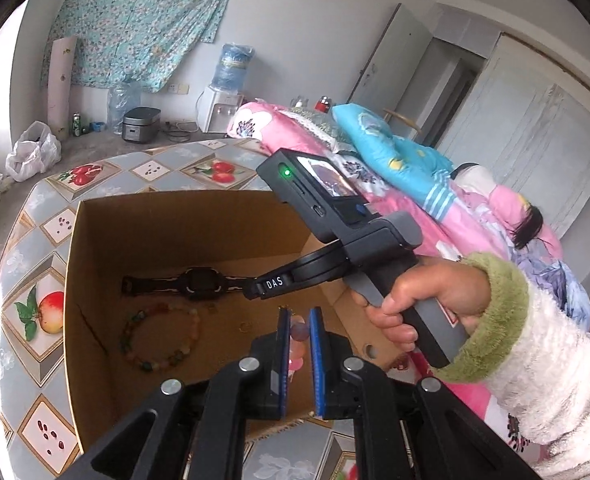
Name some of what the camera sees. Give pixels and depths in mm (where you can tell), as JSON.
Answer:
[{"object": "table", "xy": [32, 276]}, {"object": "black-and-pink smartwatch", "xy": [199, 286], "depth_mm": 271}, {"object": "multicoloured bead bracelet", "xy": [160, 337]}, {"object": "water dispenser", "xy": [223, 101]}, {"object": "open cardboard box", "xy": [93, 243], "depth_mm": 199}]

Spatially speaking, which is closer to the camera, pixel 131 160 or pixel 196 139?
pixel 131 160

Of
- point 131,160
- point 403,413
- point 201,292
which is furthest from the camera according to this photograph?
point 131,160

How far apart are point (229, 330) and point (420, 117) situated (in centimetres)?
345.6

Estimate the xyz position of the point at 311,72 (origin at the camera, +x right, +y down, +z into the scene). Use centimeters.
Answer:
(14.5, -154.4, 192.4)

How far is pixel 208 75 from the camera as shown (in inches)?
62.63

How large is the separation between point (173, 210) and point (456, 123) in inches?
112.64

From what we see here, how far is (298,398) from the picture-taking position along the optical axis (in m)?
0.20

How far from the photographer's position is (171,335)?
226 mm

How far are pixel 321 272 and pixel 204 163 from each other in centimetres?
44.4

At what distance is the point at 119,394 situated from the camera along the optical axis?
15.7 centimetres

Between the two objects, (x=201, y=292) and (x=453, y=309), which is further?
(x=201, y=292)

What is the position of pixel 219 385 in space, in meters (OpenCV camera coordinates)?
(-0.023, 0.043, 0.064)

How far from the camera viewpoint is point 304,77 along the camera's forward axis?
1.94 metres

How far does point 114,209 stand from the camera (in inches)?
7.61

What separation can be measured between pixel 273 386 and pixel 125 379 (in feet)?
0.68

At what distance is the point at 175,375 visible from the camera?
199 mm

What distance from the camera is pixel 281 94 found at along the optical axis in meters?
1.98
